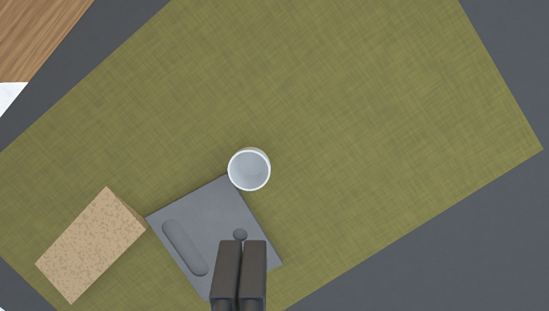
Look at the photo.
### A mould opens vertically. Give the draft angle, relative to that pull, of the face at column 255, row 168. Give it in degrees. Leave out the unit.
90

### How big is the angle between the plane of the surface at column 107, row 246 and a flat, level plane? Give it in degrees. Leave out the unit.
11

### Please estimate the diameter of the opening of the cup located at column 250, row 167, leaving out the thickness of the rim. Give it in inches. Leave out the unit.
1.6

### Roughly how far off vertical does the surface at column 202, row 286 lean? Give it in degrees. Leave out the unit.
90

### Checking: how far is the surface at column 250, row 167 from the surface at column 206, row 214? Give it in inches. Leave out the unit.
3.1

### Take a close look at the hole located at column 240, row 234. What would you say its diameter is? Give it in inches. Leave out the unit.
0.7

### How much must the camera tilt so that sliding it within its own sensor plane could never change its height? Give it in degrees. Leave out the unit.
14

